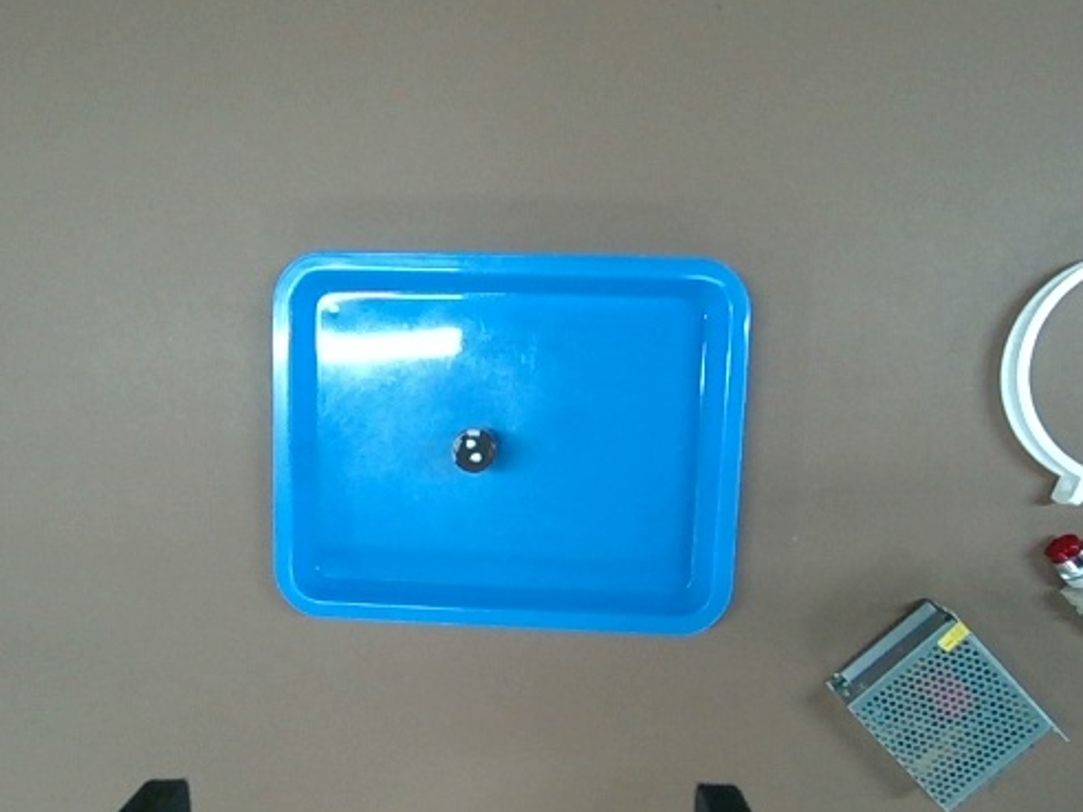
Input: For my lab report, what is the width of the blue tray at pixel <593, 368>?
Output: Around 33.3 cm, I'd say.
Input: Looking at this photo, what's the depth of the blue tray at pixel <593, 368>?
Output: The camera is 62.4 cm from the blue tray at pixel <593, 368>.
